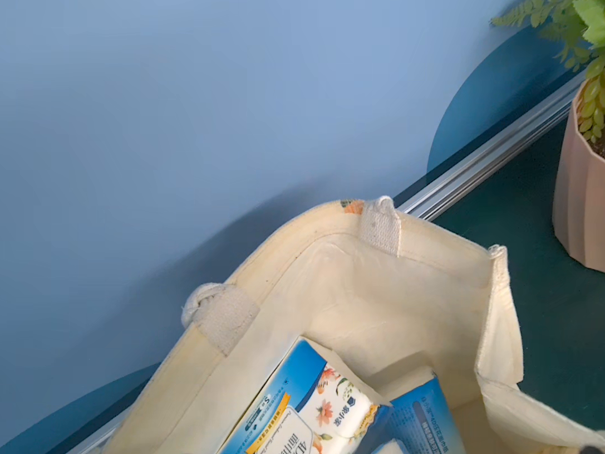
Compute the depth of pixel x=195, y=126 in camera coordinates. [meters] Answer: 0.321
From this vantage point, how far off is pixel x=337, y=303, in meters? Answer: 0.334
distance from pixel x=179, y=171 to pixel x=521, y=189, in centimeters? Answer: 46.7
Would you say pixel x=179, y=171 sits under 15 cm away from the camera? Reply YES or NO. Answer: NO
